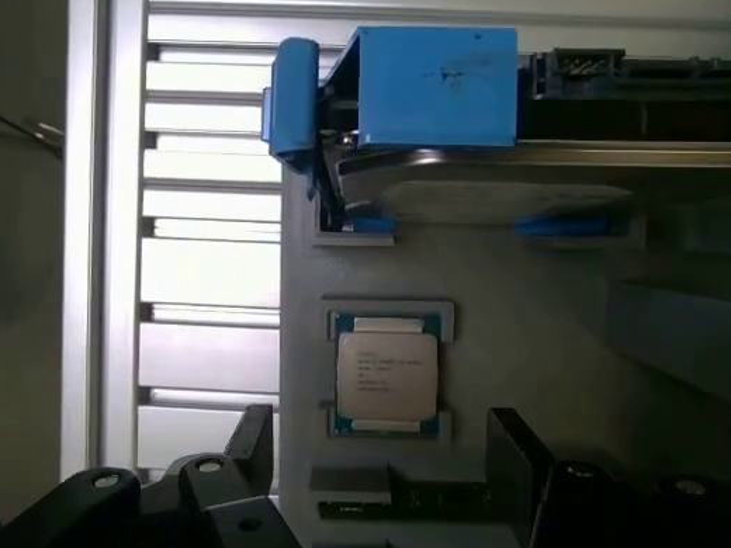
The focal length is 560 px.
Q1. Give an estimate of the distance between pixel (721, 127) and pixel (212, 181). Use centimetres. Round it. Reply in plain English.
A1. The vector from pixel (721, 127) to pixel (212, 181) has a length of 20 centimetres.

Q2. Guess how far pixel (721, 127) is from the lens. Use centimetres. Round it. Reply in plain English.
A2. Looking through the camera, pixel (721, 127) is about 10 centimetres away.

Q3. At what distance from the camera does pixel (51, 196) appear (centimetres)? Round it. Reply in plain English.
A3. Pixel (51, 196) is at a depth of 104 centimetres.

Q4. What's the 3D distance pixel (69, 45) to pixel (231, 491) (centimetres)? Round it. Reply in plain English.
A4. Pixel (231, 491) lies at a distance from pixel (69, 45) of about 23 centimetres.

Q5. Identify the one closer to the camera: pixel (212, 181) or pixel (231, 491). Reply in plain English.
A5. In this photo, of pixel (212, 181) and pixel (231, 491), the one closer to the camera is pixel (231, 491).

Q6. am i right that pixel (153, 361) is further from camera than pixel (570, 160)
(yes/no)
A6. Yes

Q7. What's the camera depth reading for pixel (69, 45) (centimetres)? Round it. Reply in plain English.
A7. Pixel (69, 45) appears at a camera distance of 24 centimetres.

